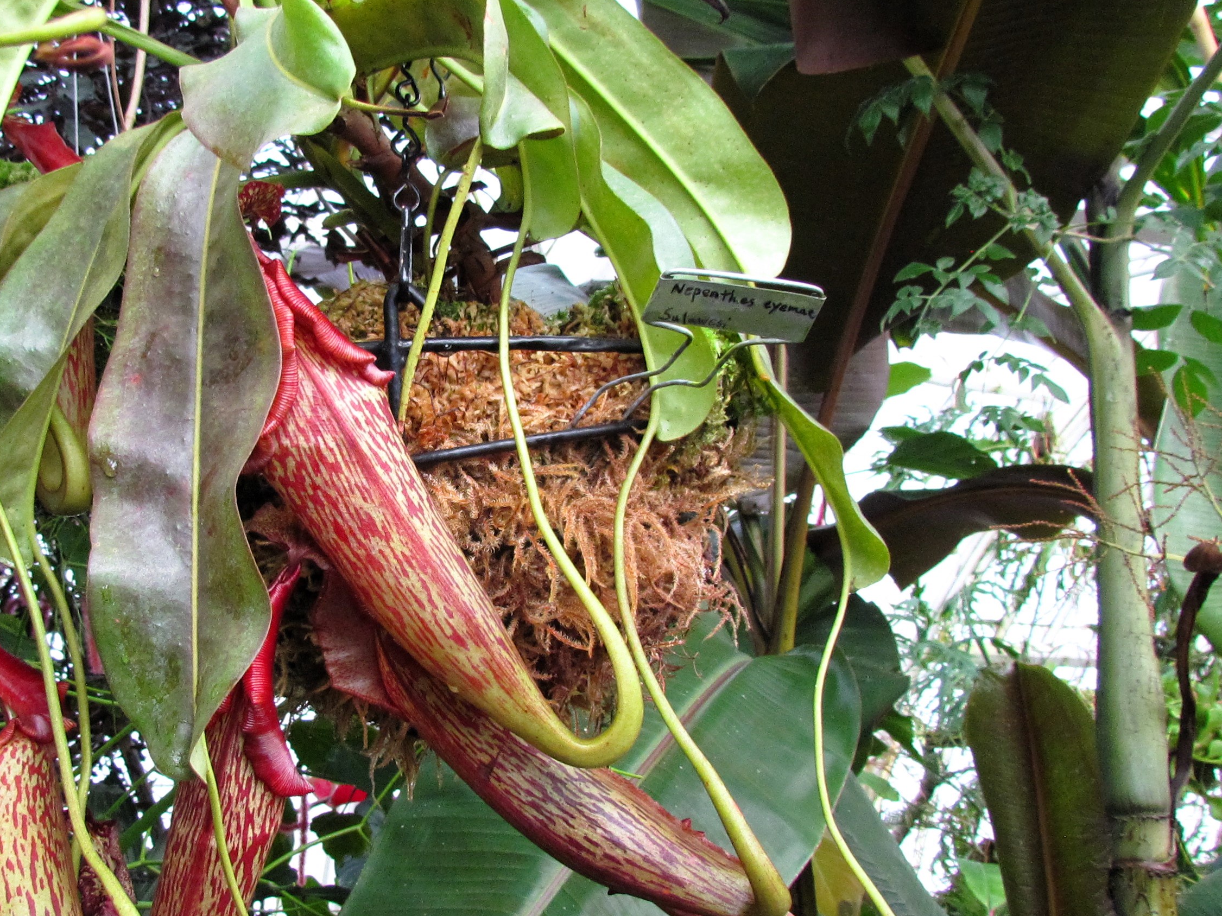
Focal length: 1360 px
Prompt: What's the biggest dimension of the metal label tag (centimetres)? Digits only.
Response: 7.3

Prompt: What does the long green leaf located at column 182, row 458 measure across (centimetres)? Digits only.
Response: 6.3

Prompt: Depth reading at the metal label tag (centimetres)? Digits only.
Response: 59.4

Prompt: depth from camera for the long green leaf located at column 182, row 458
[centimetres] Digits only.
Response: 56.1

